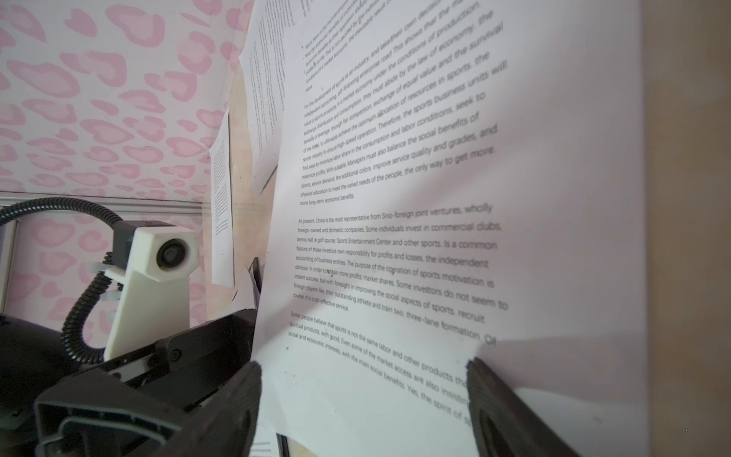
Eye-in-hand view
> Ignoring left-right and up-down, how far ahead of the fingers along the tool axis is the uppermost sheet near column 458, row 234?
About 28 mm.
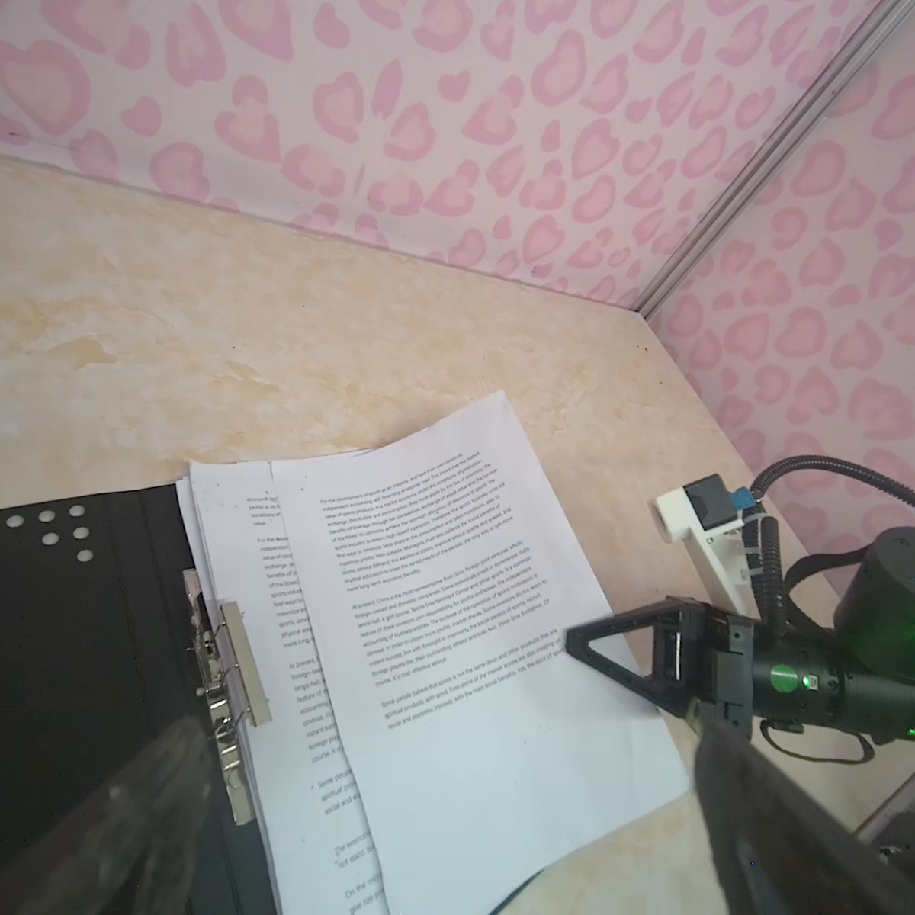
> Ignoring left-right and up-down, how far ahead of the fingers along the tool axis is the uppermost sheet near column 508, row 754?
About 167 mm.
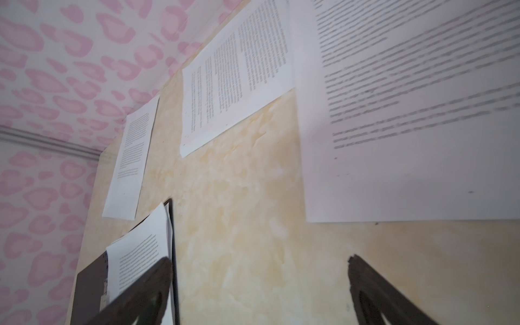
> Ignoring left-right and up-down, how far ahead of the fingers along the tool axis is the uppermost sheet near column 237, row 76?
About 260 mm.
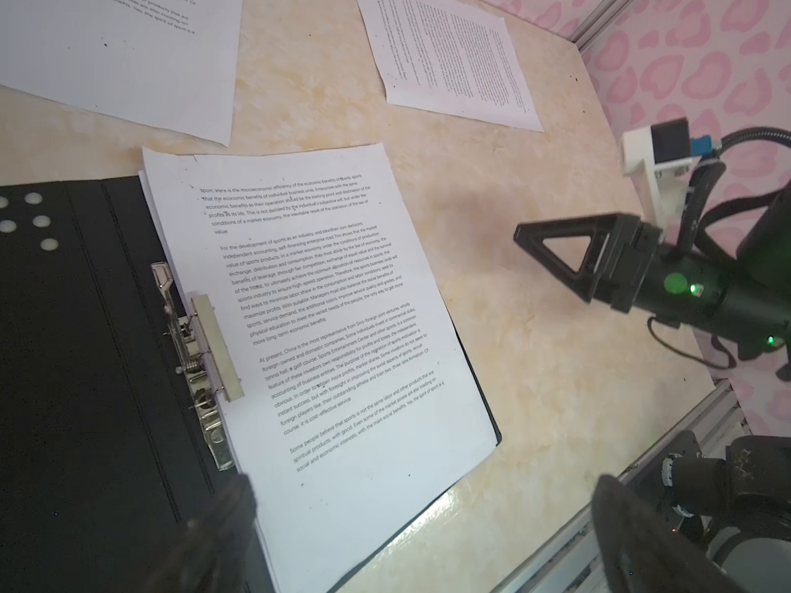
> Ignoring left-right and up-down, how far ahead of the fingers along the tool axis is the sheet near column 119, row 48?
About 266 mm.
